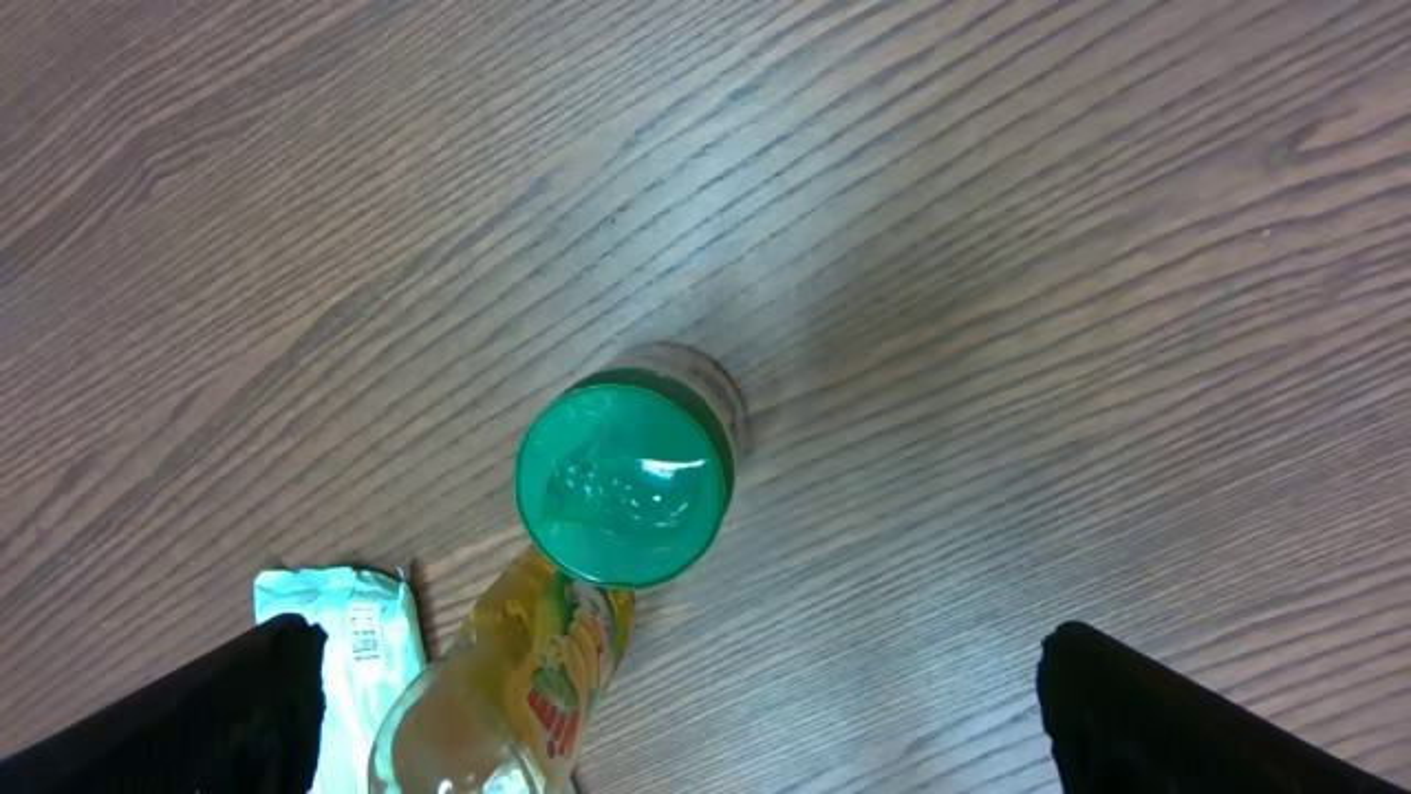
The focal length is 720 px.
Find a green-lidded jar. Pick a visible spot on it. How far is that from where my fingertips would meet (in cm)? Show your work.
Where the fingertips would meet: at (697, 656), depth: about 9.5 cm
Green-lidded jar: at (629, 451), depth: about 20.9 cm
Forward = object depth - fingertip depth = 20.9 - 9.5 = 11.4 cm
Right of the fingertips: about -2.0 cm
Down from the fingertips: about -1.8 cm
Straight-line distance = sqrt(forward^2 + right^2 + down^2) = sqrt(11.4^2 + (-2.0)^2 + (-1.8)^2) = 11.7 cm
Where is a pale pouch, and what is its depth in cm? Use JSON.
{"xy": [349, 598], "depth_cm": 31.1}
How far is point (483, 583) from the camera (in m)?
0.320
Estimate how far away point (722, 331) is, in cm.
28.4
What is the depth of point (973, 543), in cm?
28.9
